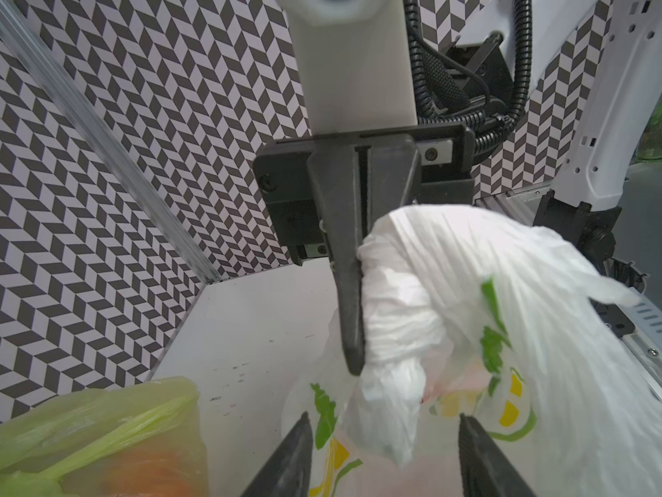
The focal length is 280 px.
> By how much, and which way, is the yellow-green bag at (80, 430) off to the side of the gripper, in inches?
Looks like 10.8 inches to the left.
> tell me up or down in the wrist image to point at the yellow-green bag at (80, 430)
Down, as the camera sees it.
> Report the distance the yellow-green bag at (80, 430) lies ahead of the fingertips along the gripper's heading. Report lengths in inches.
The yellow-green bag at (80, 430) is 4.1 inches ahead.
